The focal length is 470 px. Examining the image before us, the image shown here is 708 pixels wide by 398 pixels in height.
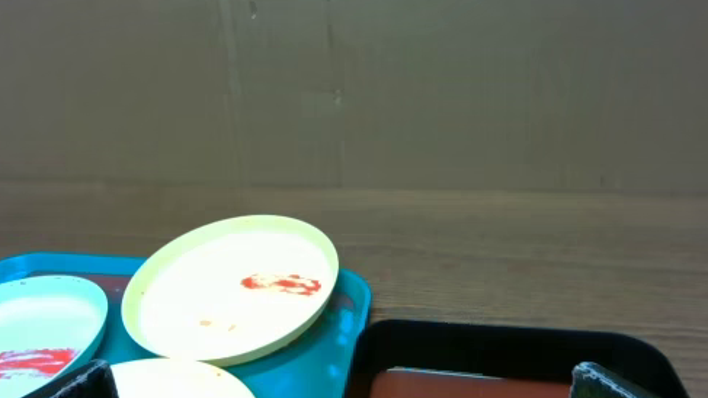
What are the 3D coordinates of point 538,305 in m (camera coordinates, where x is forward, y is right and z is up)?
(0.394, 0.154, -0.089)

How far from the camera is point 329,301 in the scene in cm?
41.2

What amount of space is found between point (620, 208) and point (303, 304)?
385 mm

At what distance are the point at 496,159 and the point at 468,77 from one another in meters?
0.107

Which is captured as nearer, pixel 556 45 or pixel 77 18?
pixel 556 45

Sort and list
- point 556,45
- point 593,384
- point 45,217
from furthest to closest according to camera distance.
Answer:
point 45,217
point 556,45
point 593,384

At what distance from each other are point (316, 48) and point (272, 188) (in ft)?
0.656

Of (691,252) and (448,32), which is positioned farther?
(448,32)

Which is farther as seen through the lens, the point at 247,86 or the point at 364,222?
the point at 247,86

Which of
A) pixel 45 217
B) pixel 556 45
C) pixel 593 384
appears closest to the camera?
pixel 593 384

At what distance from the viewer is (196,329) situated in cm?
37.6

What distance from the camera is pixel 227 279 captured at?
0.430 metres

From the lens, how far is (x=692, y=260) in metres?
0.441

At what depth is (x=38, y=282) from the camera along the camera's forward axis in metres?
0.433

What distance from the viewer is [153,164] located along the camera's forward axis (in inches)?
28.01

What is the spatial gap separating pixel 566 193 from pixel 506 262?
0.610ft

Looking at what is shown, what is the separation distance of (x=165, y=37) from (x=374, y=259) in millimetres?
419

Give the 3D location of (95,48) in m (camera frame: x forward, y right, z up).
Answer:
(0.658, -0.366, 0.212)

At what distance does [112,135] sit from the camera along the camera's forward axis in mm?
707

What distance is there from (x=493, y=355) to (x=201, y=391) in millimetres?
197

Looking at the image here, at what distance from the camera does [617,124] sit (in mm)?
552

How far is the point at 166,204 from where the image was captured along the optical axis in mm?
643

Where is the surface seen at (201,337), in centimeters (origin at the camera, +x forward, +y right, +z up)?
(36.6, -12.1, -11.0)
